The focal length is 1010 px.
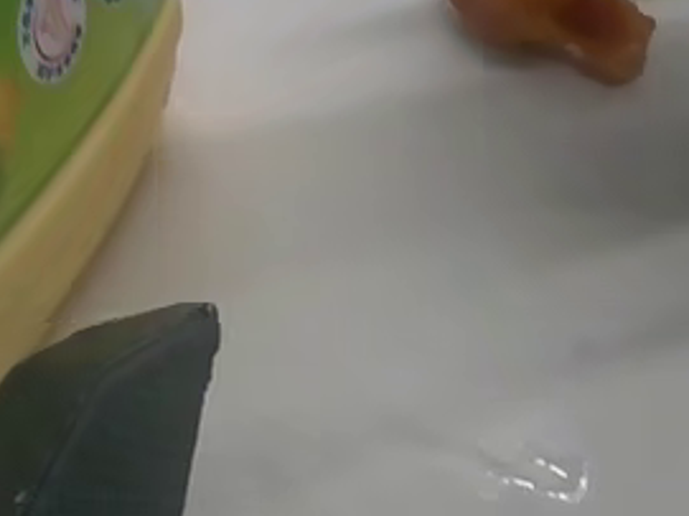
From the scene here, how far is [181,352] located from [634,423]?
15.4 cm

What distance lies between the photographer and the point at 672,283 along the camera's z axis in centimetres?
24.8

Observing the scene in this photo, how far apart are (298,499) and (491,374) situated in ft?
0.175

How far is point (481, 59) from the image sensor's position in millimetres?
302

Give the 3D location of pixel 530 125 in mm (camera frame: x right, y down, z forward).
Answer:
(53, -38, 284)

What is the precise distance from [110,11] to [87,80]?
0.015 meters

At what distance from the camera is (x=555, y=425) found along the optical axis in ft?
0.734

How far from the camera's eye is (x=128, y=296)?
0.246m

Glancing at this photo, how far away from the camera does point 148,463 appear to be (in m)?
0.085

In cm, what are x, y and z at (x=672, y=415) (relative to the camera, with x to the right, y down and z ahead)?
(7.6, 3.7, 22.4)

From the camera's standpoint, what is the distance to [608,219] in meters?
0.262

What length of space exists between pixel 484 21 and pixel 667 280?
9.5 centimetres

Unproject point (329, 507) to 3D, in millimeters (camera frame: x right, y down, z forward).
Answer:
(-3, 53, 213)

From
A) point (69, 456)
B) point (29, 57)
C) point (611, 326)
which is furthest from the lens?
point (611, 326)

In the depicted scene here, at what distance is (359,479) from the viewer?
0.218 meters

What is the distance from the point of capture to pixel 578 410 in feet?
0.741

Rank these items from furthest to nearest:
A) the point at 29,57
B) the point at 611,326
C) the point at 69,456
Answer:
the point at 611,326
the point at 29,57
the point at 69,456

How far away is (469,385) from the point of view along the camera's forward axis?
0.761ft

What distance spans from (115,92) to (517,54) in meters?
0.134

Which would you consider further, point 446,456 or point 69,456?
point 446,456

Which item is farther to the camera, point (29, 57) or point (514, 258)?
point (514, 258)
